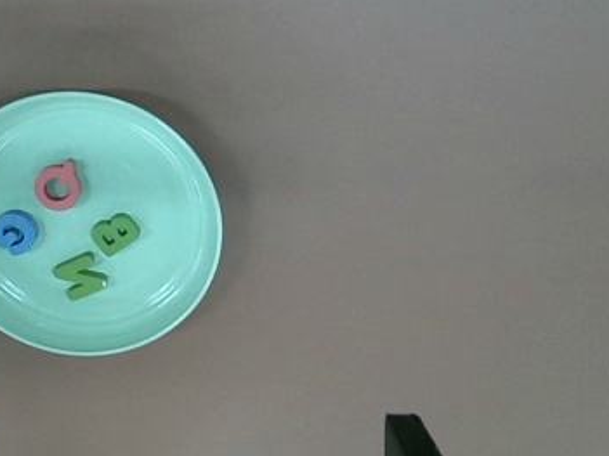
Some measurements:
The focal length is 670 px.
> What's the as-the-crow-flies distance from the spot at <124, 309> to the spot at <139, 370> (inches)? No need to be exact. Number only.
2
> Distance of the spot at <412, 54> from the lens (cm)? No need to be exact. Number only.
46
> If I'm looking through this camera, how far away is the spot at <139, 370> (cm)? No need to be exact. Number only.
53
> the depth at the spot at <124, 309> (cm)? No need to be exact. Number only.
50
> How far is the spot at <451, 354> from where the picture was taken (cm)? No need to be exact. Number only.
56
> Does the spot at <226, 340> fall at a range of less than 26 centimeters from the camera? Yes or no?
No.
